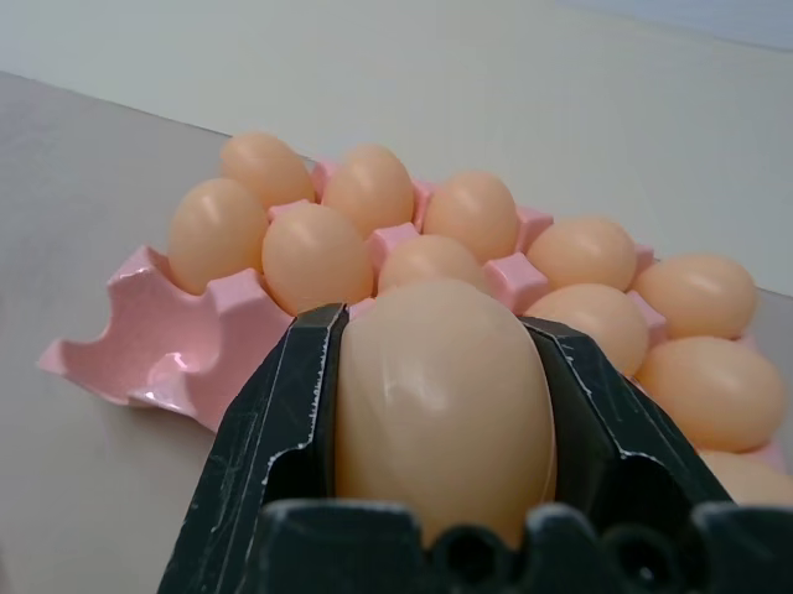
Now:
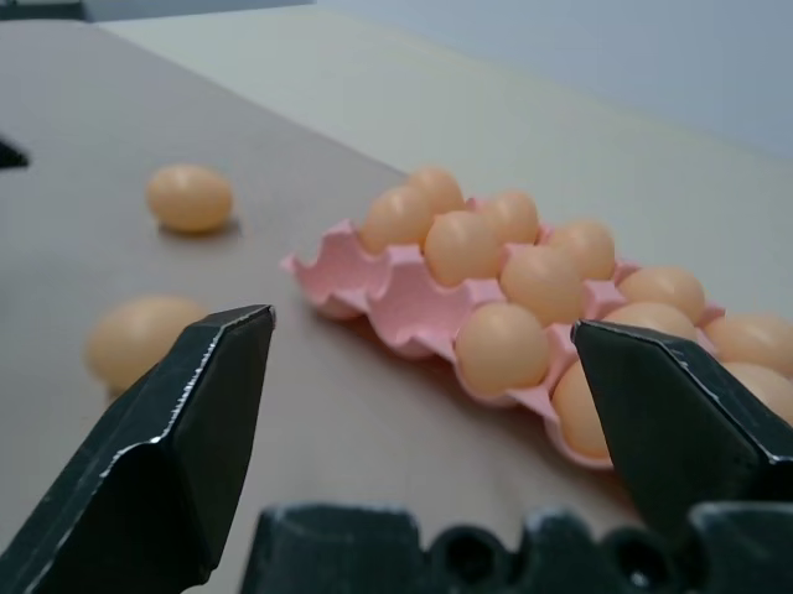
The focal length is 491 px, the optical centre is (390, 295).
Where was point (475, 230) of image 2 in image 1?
[327, 229]
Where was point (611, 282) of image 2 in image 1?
[519, 252]
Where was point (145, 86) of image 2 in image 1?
out of view
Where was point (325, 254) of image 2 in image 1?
[119, 311]
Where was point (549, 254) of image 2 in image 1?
[436, 246]
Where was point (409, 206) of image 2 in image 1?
[227, 208]
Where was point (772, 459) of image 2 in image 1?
on the gripper
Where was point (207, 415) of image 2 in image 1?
on the gripper
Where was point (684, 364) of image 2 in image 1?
on the gripper
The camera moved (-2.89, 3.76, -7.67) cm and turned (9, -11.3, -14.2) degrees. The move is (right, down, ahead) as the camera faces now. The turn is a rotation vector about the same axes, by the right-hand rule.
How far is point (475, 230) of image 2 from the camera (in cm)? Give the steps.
Match in image 1: (327, 229)
Lens distortion: small
Corrected for the turn = (327, 229) rotated by (-9, 11.3, 14.2) degrees = (432, 305)
Parallax in y = 305 - 230 = 75 px
Pixels from centre = 305 - 295 = 10 px
Depth = (focal length · move down - pixels from centre · move ahead) / parallax = (491 · 3.76 - 10 · (-7.67)) / 75 = (1846.16 - (-76.7)) / 75 = 1922.86 / 75 = 25.6 cm
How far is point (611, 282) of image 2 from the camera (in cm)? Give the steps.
Match in image 1: (519, 252)
Lens distortion: small
Corrected for the turn = (519, 252) rotated by (-9, 11.3, 14.2) degrees = (627, 377)
Parallax in y = 377 - 282 = 95 px
Pixels from centre = 377 - 295 = 82 px
Depth = (focal length · move down - pixels from centre · move ahead) / parallax = (491 · 3.76 - 82 · (-7.67)) / 95 = (1846.16 - (-628.94)) / 95 = 2475.1 / 95 = 26.1 cm
